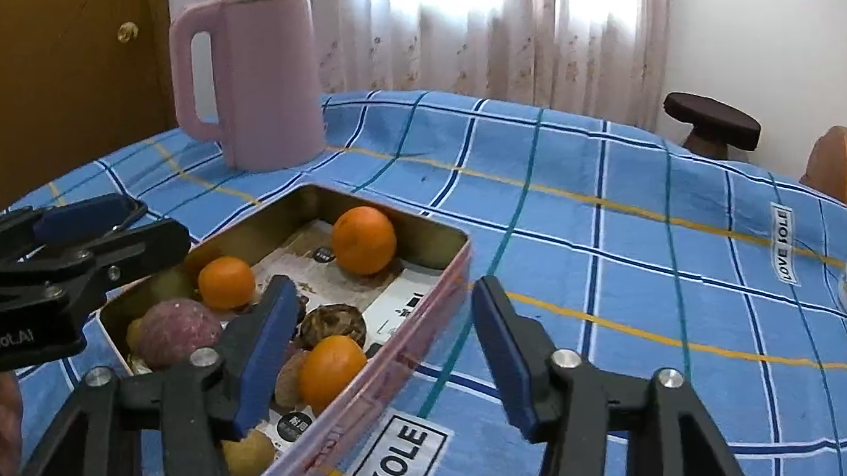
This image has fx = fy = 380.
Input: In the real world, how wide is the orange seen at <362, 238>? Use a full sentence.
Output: The physical width of the orange seen at <362, 238> comes out to 45 millimetres.
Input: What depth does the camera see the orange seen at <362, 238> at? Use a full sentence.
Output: From the viewpoint of this photo, the orange seen at <362, 238> is 251 millimetres away.
